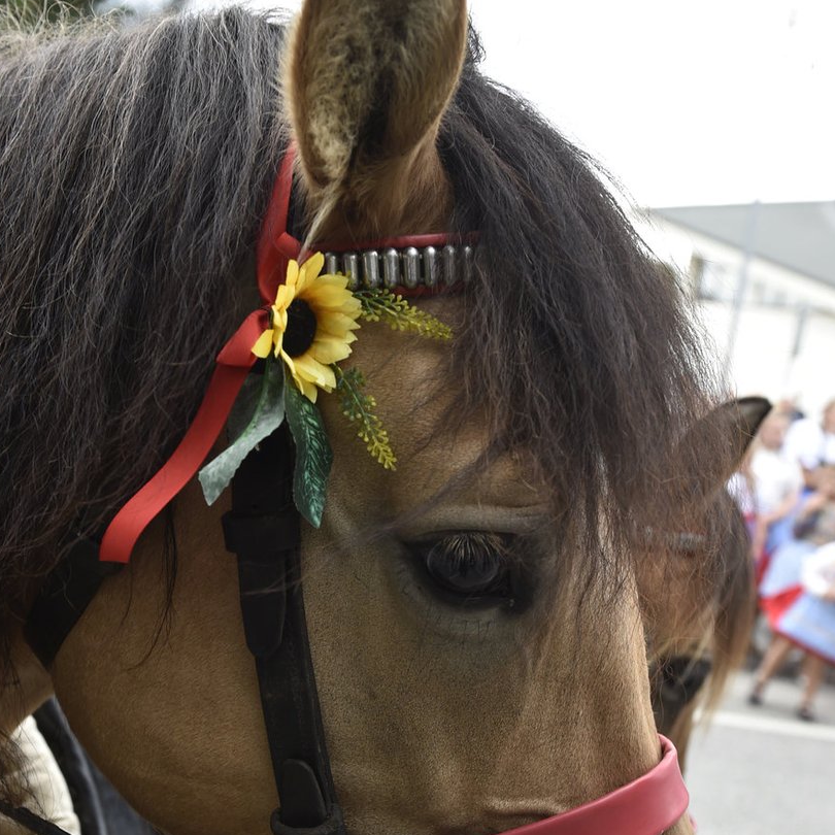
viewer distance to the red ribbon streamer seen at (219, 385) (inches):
28.6
